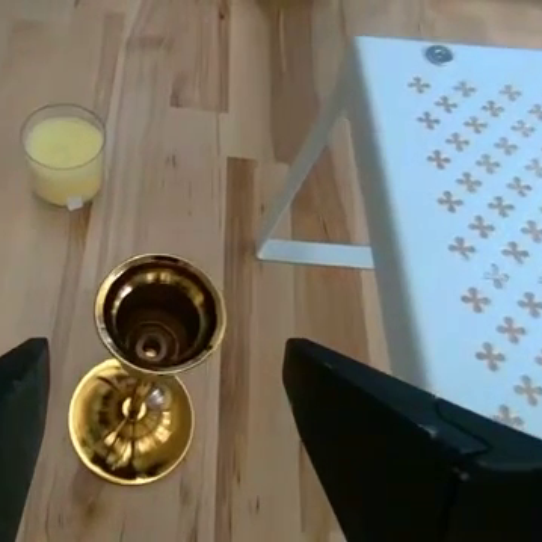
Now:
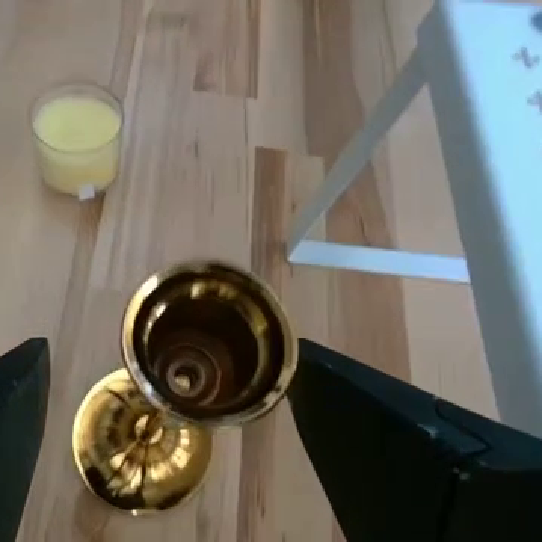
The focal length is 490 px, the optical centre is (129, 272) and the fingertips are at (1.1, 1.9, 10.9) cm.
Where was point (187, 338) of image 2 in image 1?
[151, 318]
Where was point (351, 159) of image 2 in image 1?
[300, 166]
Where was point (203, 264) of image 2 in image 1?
[155, 255]
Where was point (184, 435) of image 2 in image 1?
[166, 416]
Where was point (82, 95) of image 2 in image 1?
[67, 117]
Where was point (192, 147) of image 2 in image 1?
[170, 158]
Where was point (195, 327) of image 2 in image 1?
[156, 308]
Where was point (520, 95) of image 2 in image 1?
[412, 116]
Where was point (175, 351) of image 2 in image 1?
[142, 327]
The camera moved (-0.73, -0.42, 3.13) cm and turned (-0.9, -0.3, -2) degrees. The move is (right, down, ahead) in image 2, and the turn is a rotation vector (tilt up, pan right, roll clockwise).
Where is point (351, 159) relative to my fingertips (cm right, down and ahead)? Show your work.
In image 1: (300, 166)
Lens distortion: small
Corrected for the turn = (300, 166) rotated by (0.9, 0.3, 2) degrees = (307, 164)
Disparity in x = 307 − 351 = -44 px
Pixels from centre = 307 − 129 = 178 px
Depth = (focal length × move right − pixels from centre × move ahead) ÷ disparity = (490 × (-0.73) − 178 × 3.13) ÷ (-44) = (-357.7 − 557.14) ÷ (-44) = -914.84 ÷ (-44) = 20.8 cm
Right of the camera = (x − centre x) × depth ÷ focal length = (351 − 129) × 20.8 ÷ 490 = 9.4 cm
Down from the camera = (y − centre y) × depth ÷ focal length = (159 − 272) × 20.8 ÷ 490 = -4.8 cm
From the fingertips = (right, down, depth) − fingertips = (9.4, -4.8, 20.8) − (1.1, 1.9, 10.9) = (8.3, -6.7, 9.9) cm
Between the fingers? no
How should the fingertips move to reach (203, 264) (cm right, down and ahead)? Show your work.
In image 1: (155, 255)
Lens distortion: small
Corrected for the turn = (155, 255) rotated by (0.9, 0.3, 2) degrees = (158, 248)
Disparity in x = 158 − 203 = -45 px
Pixels from centre = 158 − 129 = 29 px
Depth = (focal length × move right − pixels from centre × move ahead) ÷ disparity = (490 × (-0.73) − 29 × 3.13) ÷ (-45) = (-357.7 − 90.77) ÷ (-45) = -448.47 ÷ (-45) = 10.0 cm
Right of the camera = (x − centre x) × depth ÷ focal length = (203 − 129) × 10.0 ÷ 490 = 1.5 cm
Down from the camera = (y − centre y) × depth ÷ focal length = (264 − 272) × 10.0 ÷ 490 = -0.2 cm
From the fingertips = (right, down, depth) − fingertips = (1.5, -0.2, 10.0) − (1.1, 1.9, 10.9) = (0.4, -2.1, -0.9) cm
Between the fingers? no
